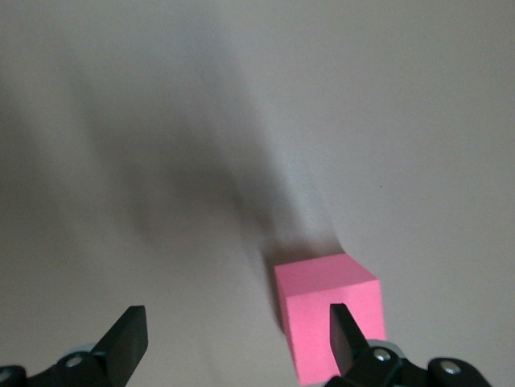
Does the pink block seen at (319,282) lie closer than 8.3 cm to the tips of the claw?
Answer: Yep.
